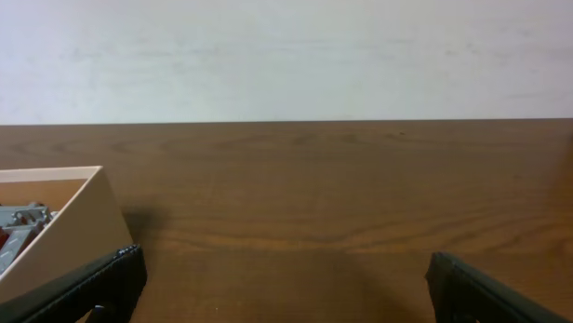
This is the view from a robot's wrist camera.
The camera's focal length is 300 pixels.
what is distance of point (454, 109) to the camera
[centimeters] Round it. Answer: 59cm.
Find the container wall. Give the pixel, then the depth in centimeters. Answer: (73, 228), 24cm
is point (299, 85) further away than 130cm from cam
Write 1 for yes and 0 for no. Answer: 0
